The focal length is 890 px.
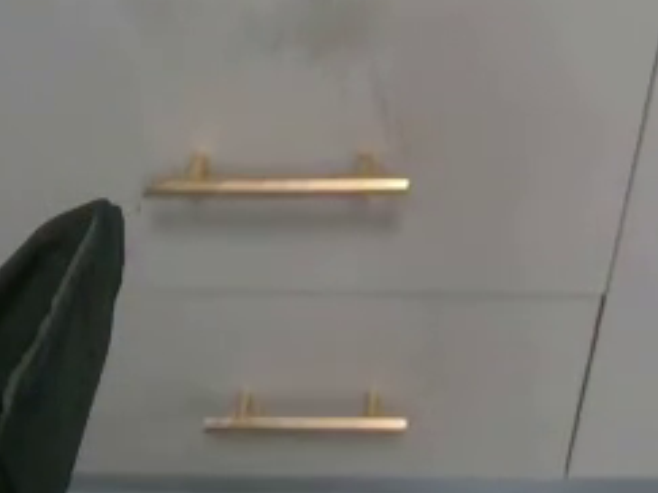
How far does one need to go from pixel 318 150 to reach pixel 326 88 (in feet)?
0.153

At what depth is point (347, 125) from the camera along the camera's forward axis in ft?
1.770

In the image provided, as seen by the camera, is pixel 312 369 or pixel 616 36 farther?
pixel 312 369

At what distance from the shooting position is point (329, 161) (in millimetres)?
560

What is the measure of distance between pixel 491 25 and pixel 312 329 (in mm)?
286

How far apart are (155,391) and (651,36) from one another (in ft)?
1.596

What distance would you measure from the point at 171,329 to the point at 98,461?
23.0 cm

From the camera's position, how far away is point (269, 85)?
52.3 cm

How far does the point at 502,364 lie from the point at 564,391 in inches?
2.59

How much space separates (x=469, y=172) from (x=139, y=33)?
0.214 meters

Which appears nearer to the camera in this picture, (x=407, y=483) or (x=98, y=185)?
(x=98, y=185)

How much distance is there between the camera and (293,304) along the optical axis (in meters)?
0.659

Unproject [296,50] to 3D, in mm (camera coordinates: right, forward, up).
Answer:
(-17, 505, 111)

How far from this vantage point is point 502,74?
508 millimetres

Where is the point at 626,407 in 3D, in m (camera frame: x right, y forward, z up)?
(0.252, 0.730, -0.137)

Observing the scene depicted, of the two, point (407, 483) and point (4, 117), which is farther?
point (407, 483)

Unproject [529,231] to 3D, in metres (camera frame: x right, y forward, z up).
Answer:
(0.136, 0.592, 0.010)

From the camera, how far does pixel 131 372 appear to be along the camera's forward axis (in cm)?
73.7

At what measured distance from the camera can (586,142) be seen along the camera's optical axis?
536mm

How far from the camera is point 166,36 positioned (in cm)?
50.4

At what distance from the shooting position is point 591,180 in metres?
0.558
